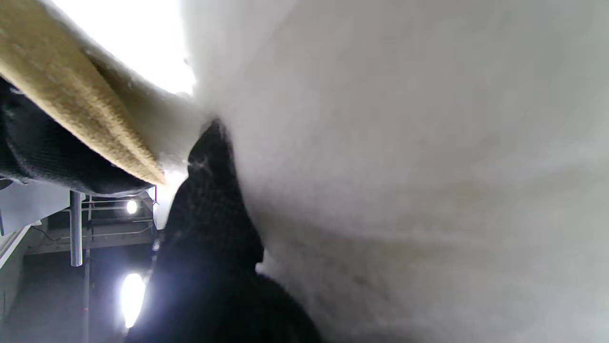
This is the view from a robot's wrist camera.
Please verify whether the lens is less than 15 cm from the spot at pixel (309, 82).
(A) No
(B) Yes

(B)

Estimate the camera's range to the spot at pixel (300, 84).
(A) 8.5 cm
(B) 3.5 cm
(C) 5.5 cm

(A)

